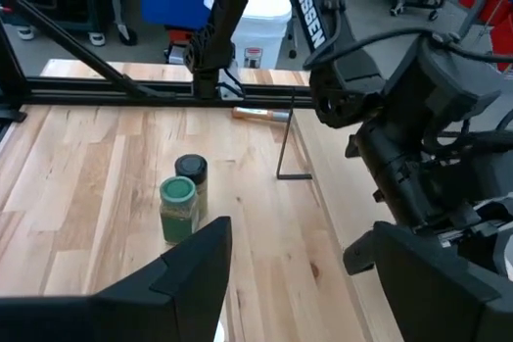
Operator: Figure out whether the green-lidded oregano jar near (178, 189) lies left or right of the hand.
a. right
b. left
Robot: b. left
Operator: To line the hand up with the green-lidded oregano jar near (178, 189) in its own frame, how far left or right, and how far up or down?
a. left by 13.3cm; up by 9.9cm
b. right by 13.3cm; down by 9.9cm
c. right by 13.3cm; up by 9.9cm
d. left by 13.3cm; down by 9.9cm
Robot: d. left by 13.3cm; down by 9.9cm
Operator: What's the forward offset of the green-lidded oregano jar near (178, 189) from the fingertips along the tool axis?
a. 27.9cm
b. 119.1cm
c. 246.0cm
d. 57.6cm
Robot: a. 27.9cm
